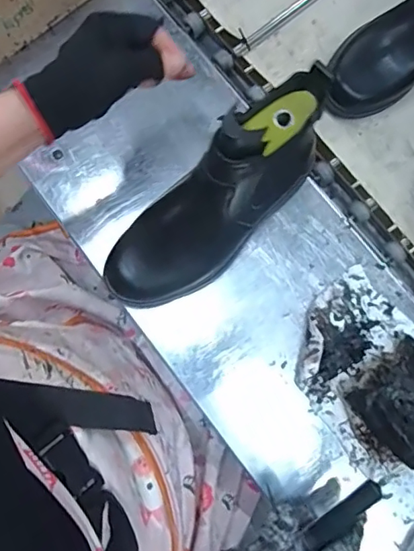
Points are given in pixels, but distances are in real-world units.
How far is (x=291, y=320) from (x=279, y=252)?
0.069 meters

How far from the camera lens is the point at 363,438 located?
0.488m

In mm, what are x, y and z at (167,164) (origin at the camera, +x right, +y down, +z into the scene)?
(-41, -117, 540)

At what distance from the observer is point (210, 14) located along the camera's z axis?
22.83 inches

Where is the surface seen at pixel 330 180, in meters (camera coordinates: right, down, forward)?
(0.138, -0.107, 0.575)

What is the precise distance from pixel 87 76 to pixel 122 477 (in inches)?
11.27

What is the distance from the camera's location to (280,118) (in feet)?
1.359

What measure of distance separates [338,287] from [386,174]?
0.486ft

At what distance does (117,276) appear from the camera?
494 mm

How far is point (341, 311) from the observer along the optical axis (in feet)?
1.692

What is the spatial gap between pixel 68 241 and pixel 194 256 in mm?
171

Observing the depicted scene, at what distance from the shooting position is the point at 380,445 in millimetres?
485

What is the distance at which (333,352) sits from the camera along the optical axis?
0.511 m

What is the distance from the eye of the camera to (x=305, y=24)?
592 mm

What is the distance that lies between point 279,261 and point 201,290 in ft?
0.280

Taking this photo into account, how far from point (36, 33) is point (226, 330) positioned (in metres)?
0.374

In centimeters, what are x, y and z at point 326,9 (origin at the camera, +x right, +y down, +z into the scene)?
(14.2, -31.7, 59.4)

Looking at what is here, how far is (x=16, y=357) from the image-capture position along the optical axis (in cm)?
39.8

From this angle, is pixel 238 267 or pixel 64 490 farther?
pixel 238 267

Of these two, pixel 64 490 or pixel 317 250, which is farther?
pixel 317 250
